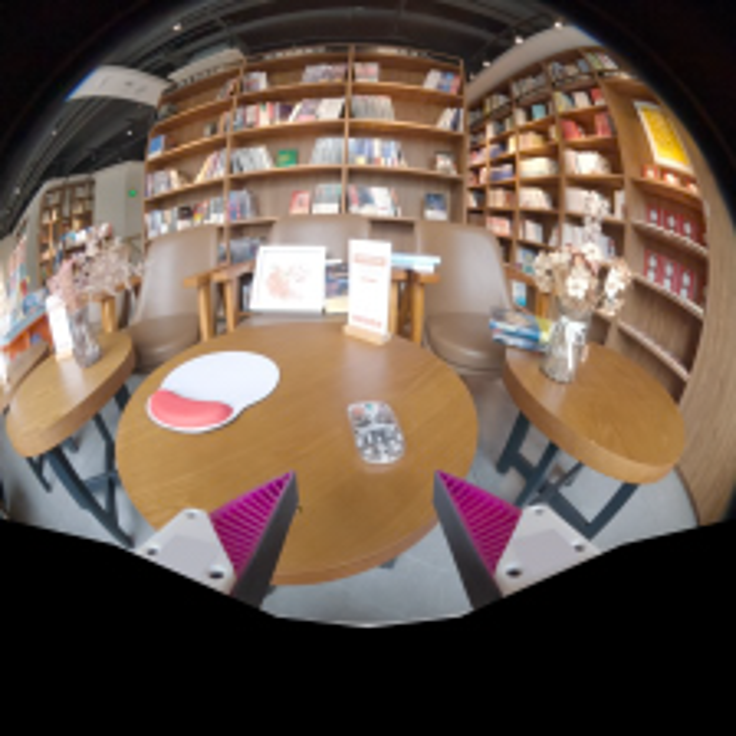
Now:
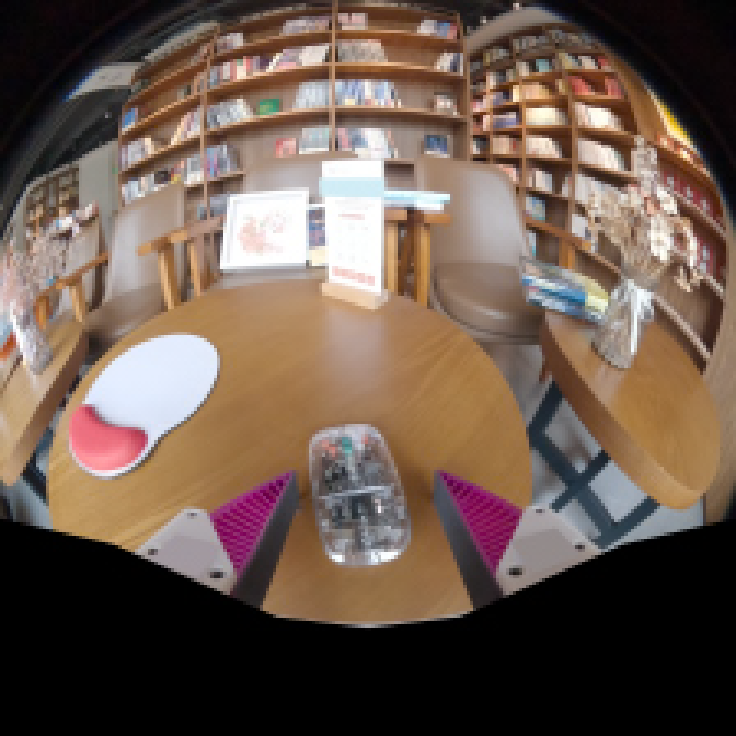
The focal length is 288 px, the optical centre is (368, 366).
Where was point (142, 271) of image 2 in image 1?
[174, 300]
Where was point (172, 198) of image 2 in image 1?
[206, 238]
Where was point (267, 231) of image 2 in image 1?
[291, 280]
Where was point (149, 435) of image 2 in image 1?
[234, 406]
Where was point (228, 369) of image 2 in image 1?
[285, 373]
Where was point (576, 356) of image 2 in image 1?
[526, 377]
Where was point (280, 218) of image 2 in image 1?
[302, 270]
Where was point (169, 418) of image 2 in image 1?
[248, 398]
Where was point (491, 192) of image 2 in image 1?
[478, 251]
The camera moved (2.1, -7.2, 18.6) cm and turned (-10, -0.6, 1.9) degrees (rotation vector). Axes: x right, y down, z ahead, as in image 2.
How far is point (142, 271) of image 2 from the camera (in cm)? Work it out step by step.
In image 1: (174, 300)
Lens distortion: too large to triangulate
Depth ≈ 87.9 cm
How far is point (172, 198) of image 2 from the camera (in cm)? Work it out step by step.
In image 1: (206, 238)
Lens distortion: too large to triangulate
Depth ≈ 80.8 cm
